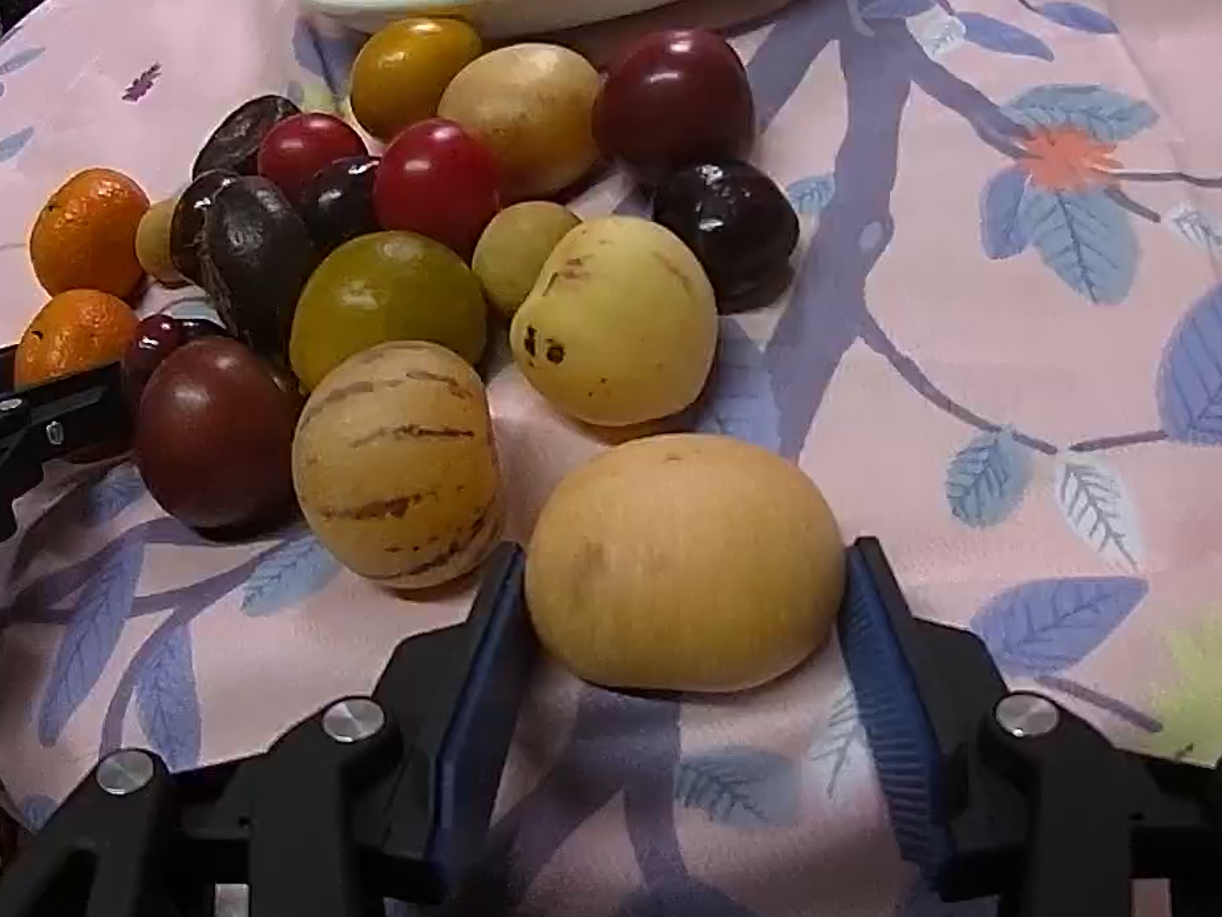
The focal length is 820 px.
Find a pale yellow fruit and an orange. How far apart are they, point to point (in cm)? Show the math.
Pale yellow fruit: at (686, 565), depth ≈ 10.3 cm
Orange: at (88, 222), depth ≈ 19.5 cm
Gap in the image plane ≈ 19.4 cm
Depth gap = 19.5 − 10.3 = 9.2 cm
Distance = √(gap in the image plane² + depth gap²) = √(19.4² + 9.2²) = 21.5 cm
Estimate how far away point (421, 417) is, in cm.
12.2
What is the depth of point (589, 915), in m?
0.094
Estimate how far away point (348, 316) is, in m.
0.148
